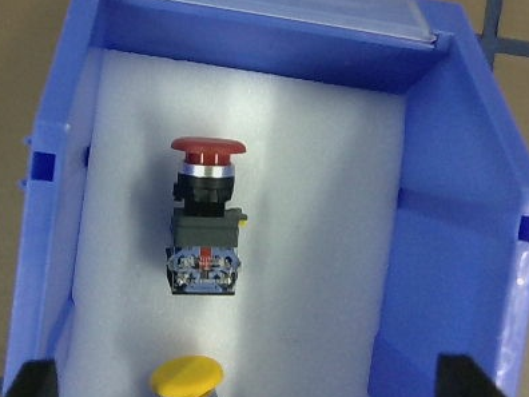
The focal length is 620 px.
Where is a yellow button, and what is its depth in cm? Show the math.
Pixel: (185, 380)
Edges: (150, 379), (221, 379)
Size in pixels = 221 - 150 = 71 px
True size ≈ 3.6 cm
Depth = focal length × true size / size in pixels = 620 × 3.6 / 71 = 31.4 cm
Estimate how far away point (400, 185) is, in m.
0.349
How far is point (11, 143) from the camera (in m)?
0.360
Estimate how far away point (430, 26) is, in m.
0.315
